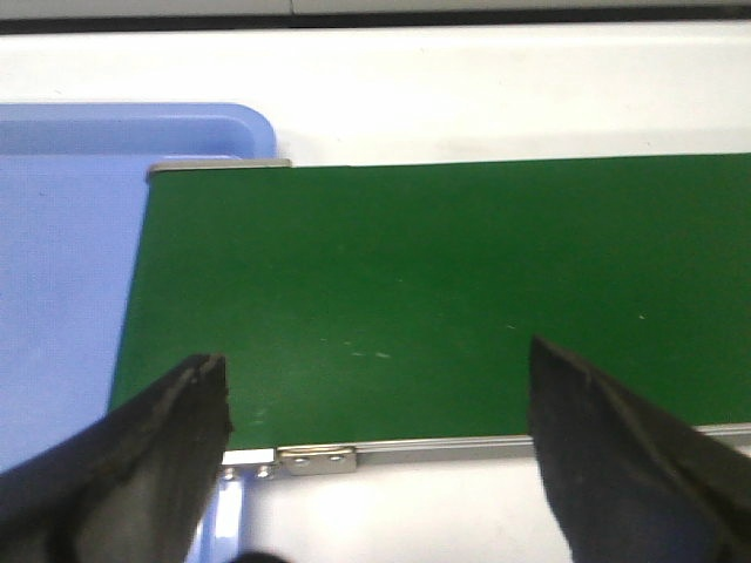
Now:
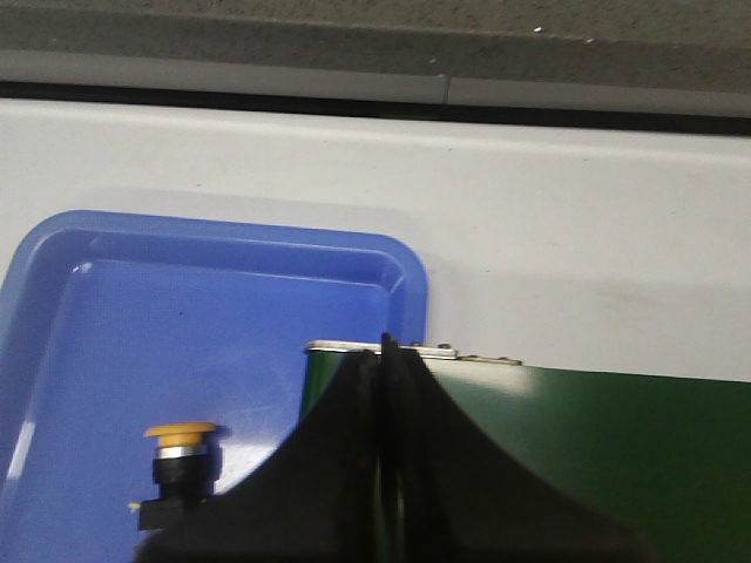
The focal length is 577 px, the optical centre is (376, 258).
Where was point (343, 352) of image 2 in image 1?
[180, 171]
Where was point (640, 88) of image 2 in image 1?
out of view
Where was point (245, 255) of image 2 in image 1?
[100, 135]
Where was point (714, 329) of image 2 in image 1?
hidden
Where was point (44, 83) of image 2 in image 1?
out of view
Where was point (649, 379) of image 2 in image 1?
[459, 169]
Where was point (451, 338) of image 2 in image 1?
hidden
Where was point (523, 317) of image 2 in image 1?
hidden
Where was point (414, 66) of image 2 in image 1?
out of view
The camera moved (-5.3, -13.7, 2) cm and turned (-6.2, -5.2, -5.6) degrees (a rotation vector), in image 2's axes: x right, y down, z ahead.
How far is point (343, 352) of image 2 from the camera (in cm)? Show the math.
Same point in image 1: (180, 171)
Lens distortion: small
Corrected for the turn = (180, 171) rotated by (6.2, 5.2, 5.6) degrees = (245, 93)
Disparity in y = 93 − 352 = -259 px
Pixels from centre = 93 − 258 = -165 px
Depth = (focal length × move down − pixels from centre × move ahead) ÷ disparity = (577 × (-13.7) − (-165) × 2) ÷ (-259) = (-7904.9 − (-330)) ÷ (-259) = -7574.9 ÷ (-259) = 29.2 cm
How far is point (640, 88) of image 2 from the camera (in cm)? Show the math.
Same point in image 1: out of view, so can't triangulate
Depth by eye ≈ 37.0 cm
